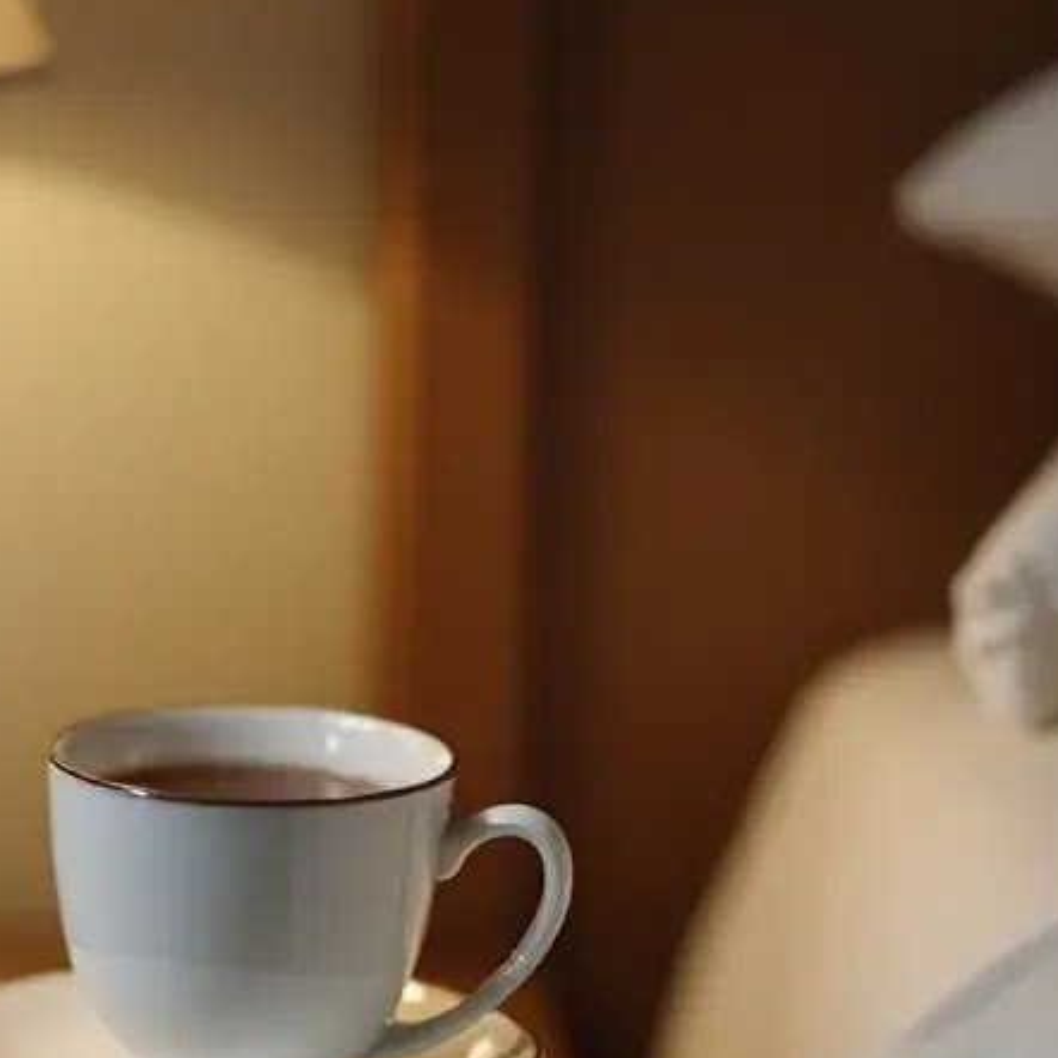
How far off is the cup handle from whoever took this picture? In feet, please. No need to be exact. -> about 4 ft
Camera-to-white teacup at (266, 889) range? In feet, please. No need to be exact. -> about 4 ft
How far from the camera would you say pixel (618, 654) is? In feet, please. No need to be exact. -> about 5 ft
